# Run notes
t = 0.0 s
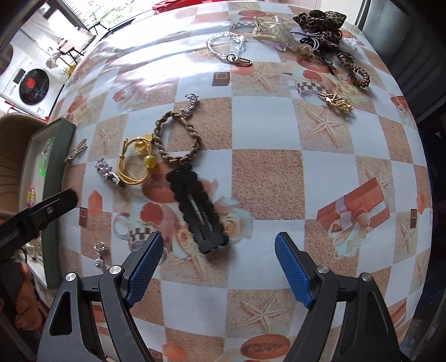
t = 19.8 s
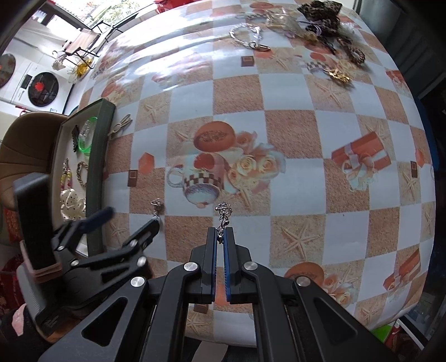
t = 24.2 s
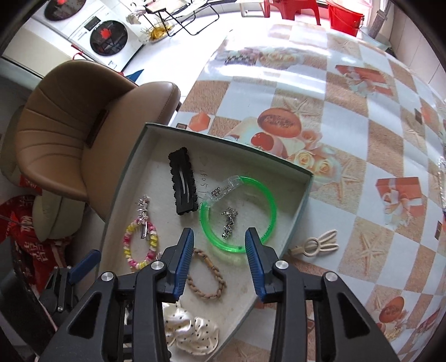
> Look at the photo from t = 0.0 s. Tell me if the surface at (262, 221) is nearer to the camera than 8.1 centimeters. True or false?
False
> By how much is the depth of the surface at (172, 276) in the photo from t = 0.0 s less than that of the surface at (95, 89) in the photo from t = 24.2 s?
30.7 centimeters
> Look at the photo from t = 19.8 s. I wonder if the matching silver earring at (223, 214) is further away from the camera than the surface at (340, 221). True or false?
False
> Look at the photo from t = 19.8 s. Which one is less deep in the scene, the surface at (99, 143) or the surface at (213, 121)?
The surface at (213, 121)
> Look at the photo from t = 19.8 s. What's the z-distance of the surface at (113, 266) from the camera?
11.5 centimeters
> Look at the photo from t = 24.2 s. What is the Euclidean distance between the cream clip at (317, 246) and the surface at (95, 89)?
79.0 centimeters
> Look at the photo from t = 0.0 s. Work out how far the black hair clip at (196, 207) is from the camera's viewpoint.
14.7 centimeters
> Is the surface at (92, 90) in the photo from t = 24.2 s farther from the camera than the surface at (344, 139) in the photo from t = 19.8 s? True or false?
True
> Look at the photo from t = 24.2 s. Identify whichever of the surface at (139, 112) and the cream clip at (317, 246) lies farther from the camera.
The surface at (139, 112)
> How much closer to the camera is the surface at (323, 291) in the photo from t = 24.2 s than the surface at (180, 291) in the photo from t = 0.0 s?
8.2 centimeters
